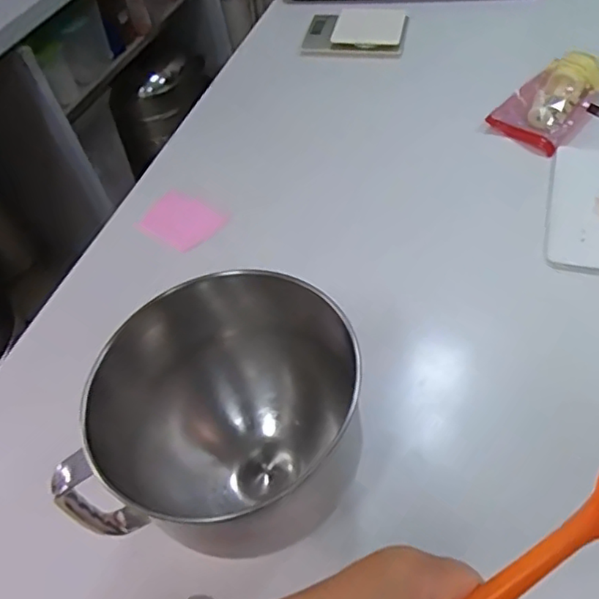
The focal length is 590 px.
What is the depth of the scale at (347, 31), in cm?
118.9
